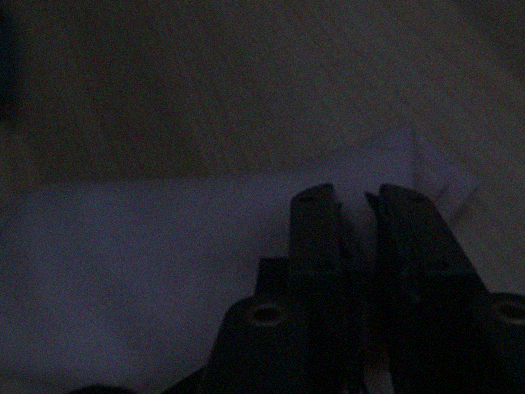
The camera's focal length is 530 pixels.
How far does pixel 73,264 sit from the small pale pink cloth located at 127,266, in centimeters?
1.9 cm
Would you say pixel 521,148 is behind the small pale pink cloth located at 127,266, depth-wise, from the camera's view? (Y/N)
Y
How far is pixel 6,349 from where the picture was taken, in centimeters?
11.1 cm
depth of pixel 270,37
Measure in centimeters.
16.8 cm
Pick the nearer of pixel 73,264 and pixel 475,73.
Pixel 73,264
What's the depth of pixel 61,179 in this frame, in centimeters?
14.4 cm
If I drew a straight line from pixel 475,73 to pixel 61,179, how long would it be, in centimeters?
12.4 cm
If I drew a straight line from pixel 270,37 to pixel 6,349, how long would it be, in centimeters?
11.3 cm
